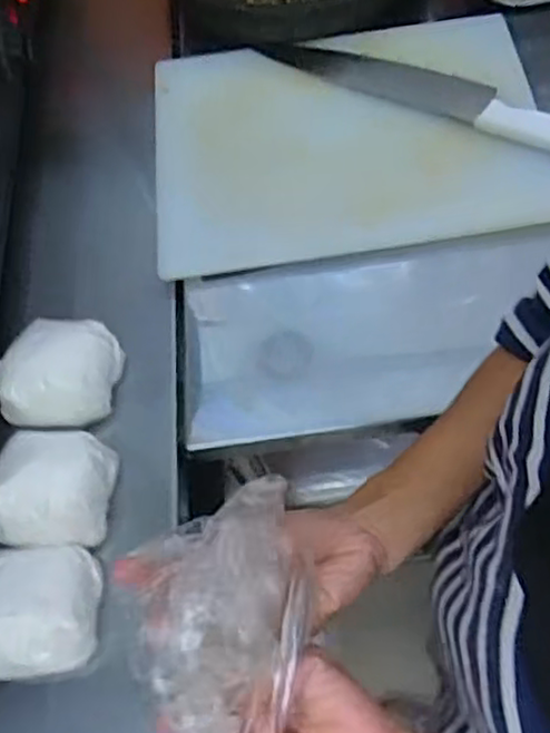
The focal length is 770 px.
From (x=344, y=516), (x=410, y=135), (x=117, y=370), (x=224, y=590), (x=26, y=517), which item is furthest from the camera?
(x=410, y=135)

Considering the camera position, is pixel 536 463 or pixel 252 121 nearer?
pixel 536 463

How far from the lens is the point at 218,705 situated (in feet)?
1.081

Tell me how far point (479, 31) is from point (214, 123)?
0.913ft

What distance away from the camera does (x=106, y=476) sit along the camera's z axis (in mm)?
564

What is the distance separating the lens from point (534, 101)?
77.9cm

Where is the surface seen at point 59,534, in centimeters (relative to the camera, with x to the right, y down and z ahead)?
(-14.5, 11.2, 55.4)

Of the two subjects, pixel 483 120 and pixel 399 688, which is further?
pixel 399 688

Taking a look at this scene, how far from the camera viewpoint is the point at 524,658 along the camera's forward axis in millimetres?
277

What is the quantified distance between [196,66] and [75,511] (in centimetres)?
42.8

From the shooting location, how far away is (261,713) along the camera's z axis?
1.138 feet

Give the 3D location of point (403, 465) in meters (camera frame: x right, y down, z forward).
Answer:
(0.076, 0.057, 0.453)

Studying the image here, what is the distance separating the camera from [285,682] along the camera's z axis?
355 mm

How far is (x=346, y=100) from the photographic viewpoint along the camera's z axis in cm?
69.2

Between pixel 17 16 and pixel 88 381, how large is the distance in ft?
1.291

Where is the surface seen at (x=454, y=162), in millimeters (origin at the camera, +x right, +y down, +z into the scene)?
(160, -183, 661)

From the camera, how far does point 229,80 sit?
2.347 feet

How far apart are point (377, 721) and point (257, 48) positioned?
59.7cm

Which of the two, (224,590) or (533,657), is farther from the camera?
(224,590)

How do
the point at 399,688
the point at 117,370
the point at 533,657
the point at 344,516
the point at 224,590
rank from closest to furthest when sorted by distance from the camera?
1. the point at 533,657
2. the point at 224,590
3. the point at 344,516
4. the point at 117,370
5. the point at 399,688

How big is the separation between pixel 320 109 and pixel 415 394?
277mm

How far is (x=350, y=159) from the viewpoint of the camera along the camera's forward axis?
69.3 cm

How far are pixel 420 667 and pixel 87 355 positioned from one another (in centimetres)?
88.6
